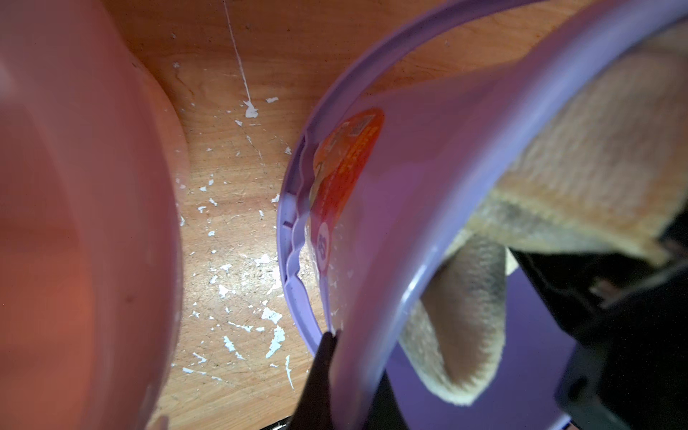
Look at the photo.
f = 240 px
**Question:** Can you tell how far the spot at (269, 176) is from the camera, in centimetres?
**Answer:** 22.9 centimetres from the camera.

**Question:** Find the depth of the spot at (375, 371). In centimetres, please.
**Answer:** Around 6.2 centimetres.

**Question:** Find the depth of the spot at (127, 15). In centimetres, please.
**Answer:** Its depth is about 16.6 centimetres.

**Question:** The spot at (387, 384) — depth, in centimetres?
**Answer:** Close to 6.9 centimetres.

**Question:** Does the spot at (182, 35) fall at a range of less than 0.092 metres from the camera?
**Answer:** no

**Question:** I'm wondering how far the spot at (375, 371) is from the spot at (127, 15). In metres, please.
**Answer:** About 0.252 metres, straight-line.

